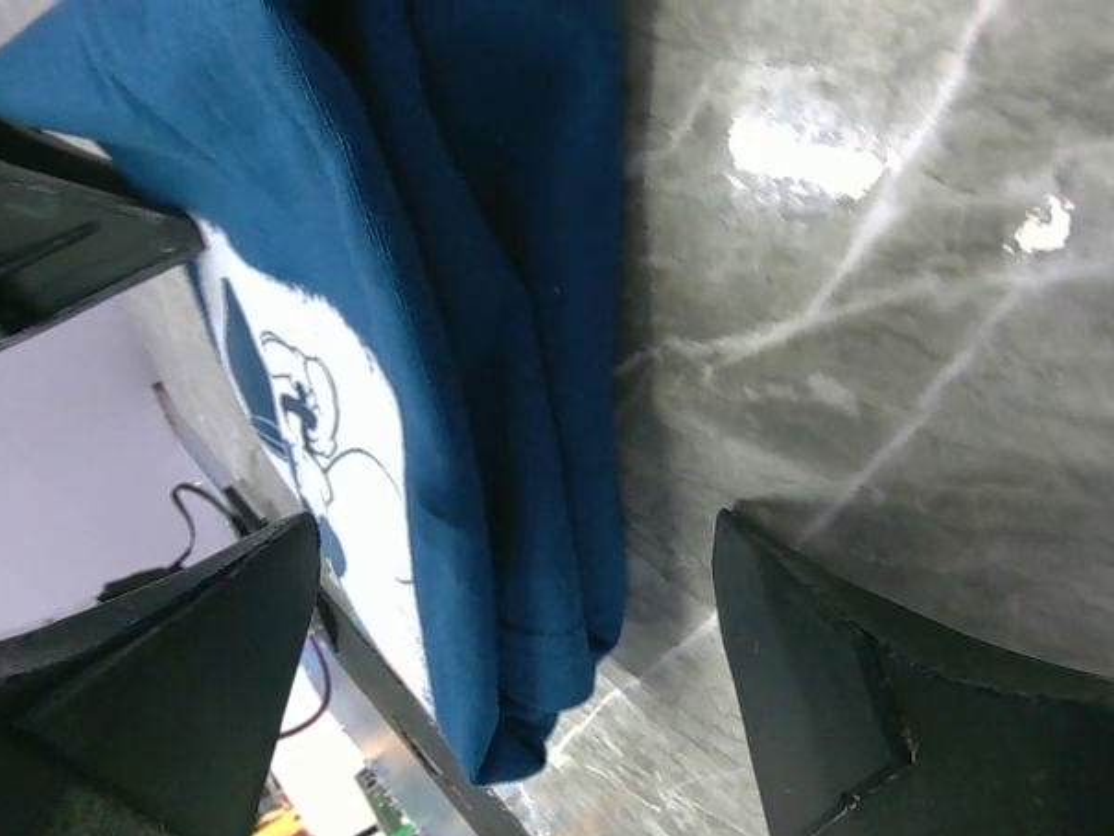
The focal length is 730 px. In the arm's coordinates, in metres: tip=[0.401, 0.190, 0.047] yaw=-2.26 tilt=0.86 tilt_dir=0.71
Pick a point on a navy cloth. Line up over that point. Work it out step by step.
Navy cloth: at (407, 157)
Where the gripper would land: (520, 523)
Gap right in the image: about -0.016 m
Gap up in the image: about 0.073 m
Image right, in the arm's axes = (cos(yaw), sin(yaw)) = (cos(-2.26), sin(-2.26)) = (-0.636, -0.772)
Image up, in the arm's axes = (-sin(yaw), cos(yaw)) = (0.772, -0.636)
Move = gap right * image right + gap up * image up = -0.016 * (-0.636, -0.772) + 0.073 * (0.772, -0.636) = (0.067, -0.034) m
Target = tip + move = (0.401, 0.190) + (0.067, -0.034) = (0.468, 0.156) m
Length of the move = sqrt(0.067^2 + (-0.034)^2) = 0.075 m
Lined up already (within 0.02 m)? 0.075 >= 0.02, so no
